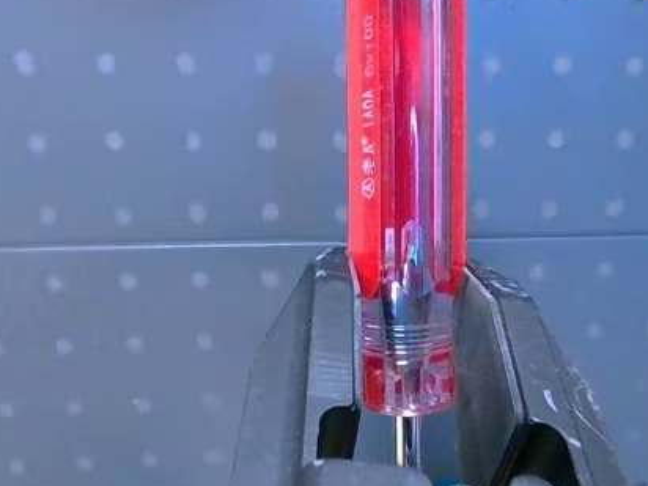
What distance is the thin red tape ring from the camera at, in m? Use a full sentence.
I can't see the thin red tape ring here.

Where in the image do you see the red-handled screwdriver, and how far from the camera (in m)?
[405, 180], 0.122 m

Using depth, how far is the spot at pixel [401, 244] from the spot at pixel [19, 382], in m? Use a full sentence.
The spot at pixel [19, 382] lies at a distance from the spot at pixel [401, 244] of about 0.182 m.

